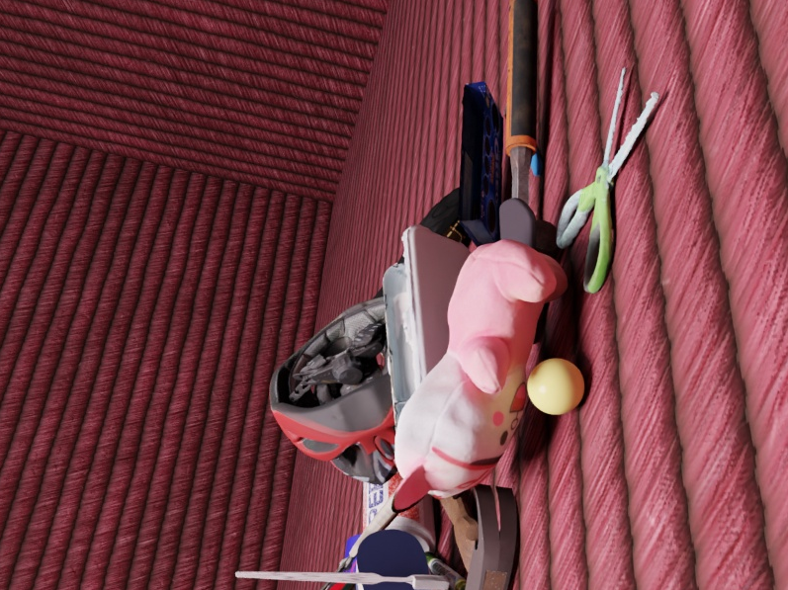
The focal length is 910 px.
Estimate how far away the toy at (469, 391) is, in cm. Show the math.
Opposite edges: (518, 242), (404, 509)
Actual size parallel to the image plane ≈ 21.9 cm
Apparent size = √((518 − 404)² + (509 − 242)²) = 290 px
Distance = focal length × actual size ÷ apparent size = 910 × 21.9 ÷ 290 = 68.7 cm
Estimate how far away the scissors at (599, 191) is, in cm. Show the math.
Opposite edges: (652, 92), (592, 293)
Actual size parallel to the image plane ≈ 15.6 cm
Apparent size = √((652 − 592)² + (293 − 92)²) = 210 px
Distance = focal length × actual size ÷ apparent size = 910 × 15.6 ÷ 210 = 67.6 cm
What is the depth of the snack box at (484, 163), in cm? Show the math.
Opposite edges: (484, 81), (478, 244)
Actual size parallel to the image plane ≈ 16.9 cm
Apparent size = √((484 − 478)² + (244 − 81)²) = 163 px
Distance = focal length × actual size ÷ apparent size = 910 × 16.9 ÷ 163 = 94.3 cm
